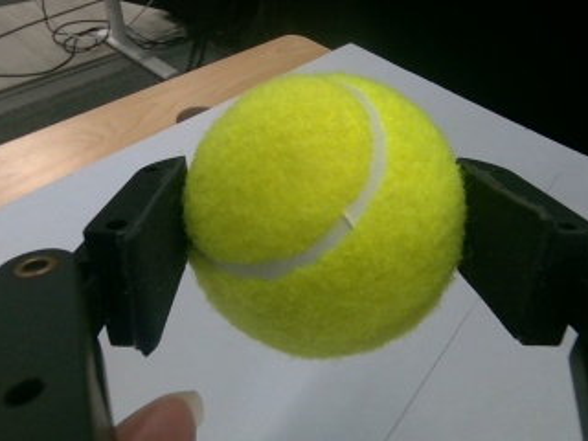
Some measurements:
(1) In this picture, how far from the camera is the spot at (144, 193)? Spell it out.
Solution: Eight centimetres
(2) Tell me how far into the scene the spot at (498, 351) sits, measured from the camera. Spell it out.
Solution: Twenty-six centimetres
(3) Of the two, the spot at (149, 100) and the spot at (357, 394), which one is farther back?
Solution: The spot at (149, 100)
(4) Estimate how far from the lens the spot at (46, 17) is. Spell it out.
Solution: One hundred ninety-one centimetres
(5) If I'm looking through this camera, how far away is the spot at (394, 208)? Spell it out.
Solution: Six centimetres
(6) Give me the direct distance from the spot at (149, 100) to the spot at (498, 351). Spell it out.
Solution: Forty-one centimetres
